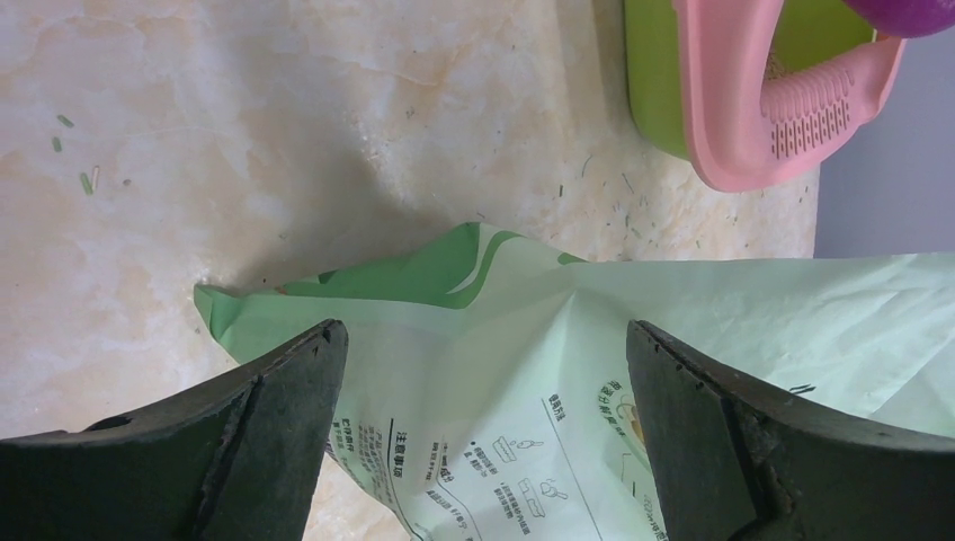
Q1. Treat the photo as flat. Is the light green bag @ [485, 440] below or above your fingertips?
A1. below

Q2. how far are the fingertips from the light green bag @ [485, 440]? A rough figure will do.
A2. about 57 mm

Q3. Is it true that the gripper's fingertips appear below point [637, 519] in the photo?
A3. no

